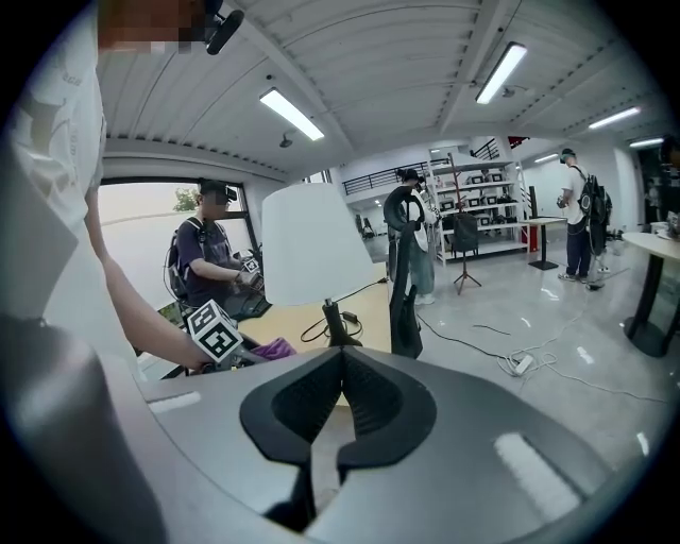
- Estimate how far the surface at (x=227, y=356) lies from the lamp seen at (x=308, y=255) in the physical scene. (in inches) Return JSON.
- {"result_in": 9.5}
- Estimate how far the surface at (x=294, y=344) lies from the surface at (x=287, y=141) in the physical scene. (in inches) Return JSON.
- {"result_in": 101.6}
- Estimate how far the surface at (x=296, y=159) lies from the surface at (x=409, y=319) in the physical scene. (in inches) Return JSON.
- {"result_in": 156.0}
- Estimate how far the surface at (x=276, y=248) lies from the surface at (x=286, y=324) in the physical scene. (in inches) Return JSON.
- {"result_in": 17.1}
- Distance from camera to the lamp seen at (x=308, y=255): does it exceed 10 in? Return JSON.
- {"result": false}
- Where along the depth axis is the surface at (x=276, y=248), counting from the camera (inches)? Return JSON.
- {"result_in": 8.8}
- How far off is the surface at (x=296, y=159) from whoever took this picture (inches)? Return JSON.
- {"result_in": 126.5}
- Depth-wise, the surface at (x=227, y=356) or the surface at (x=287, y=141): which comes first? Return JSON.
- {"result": "surface at (x=227, y=356)"}
